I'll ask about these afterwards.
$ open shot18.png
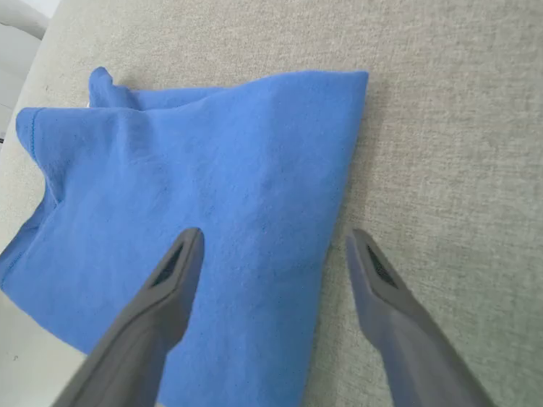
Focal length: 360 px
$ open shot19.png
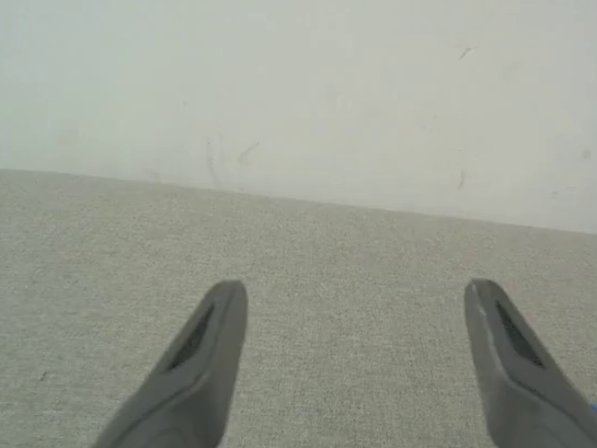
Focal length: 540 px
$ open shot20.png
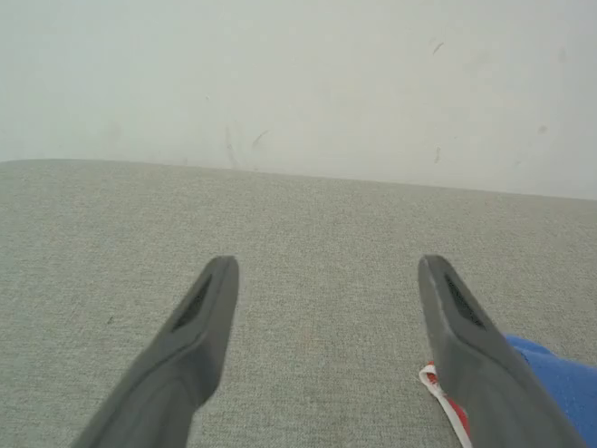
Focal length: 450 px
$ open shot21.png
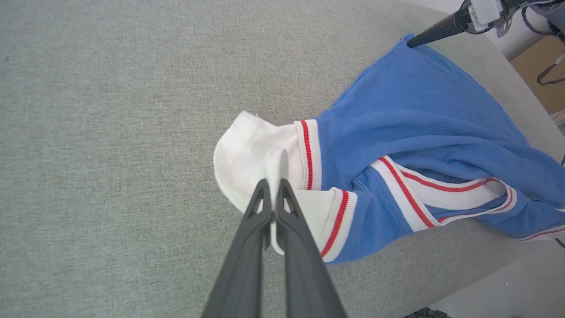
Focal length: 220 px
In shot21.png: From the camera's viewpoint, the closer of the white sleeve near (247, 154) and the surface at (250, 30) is the white sleeve near (247, 154).
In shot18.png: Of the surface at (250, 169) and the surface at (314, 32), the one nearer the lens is the surface at (250, 169).
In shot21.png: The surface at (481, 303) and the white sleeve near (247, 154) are 31.6 inches apart.
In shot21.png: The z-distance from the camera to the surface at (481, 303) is 21.4 inches.
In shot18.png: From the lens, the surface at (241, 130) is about 6.2 inches away.
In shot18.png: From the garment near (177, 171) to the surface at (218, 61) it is 3.1 inches.
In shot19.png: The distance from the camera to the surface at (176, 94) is 21.7 inches.
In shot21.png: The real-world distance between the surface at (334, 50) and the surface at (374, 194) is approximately 6.9 inches.
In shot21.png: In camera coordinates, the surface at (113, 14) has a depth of 8.0 inches.
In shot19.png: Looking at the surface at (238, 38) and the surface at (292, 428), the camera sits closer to the surface at (292, 428).
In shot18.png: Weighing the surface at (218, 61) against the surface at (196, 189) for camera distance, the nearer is the surface at (196, 189).
